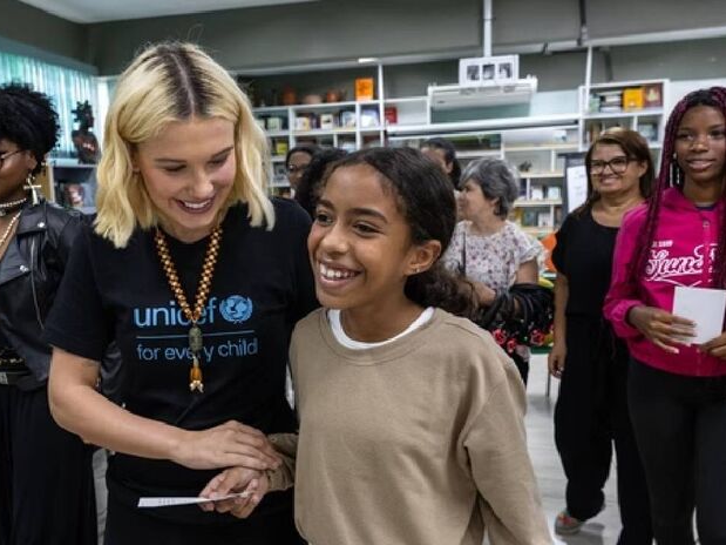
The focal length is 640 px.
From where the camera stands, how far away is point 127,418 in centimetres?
96

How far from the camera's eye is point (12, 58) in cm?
606

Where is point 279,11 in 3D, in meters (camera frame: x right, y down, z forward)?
(-0.98, -3.04, 7.38)

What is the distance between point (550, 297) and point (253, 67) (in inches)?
233

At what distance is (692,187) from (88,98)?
284 inches

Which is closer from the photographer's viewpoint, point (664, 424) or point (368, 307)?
point (368, 307)

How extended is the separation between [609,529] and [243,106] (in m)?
2.59

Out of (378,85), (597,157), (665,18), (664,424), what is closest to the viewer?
(664,424)

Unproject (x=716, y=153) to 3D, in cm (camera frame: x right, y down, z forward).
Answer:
(96, -32, 179)

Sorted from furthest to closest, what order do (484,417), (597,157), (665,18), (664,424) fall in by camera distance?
(665,18)
(597,157)
(664,424)
(484,417)

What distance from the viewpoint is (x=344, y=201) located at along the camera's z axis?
100 cm

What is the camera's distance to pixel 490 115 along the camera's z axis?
8434 millimetres

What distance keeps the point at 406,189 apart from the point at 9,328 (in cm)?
133

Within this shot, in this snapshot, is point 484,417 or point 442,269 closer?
point 484,417

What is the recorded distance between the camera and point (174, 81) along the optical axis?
949mm

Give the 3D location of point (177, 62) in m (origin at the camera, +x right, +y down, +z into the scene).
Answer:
(-0.29, -0.33, 0.97)

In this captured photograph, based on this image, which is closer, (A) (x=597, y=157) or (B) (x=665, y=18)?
(A) (x=597, y=157)

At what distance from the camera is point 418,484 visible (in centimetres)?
98

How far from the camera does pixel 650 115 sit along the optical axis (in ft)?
24.9

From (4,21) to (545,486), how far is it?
657cm

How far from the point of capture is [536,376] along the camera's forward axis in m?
5.14

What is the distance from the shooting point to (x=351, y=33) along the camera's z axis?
735 centimetres

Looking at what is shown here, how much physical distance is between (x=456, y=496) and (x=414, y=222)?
1.44ft
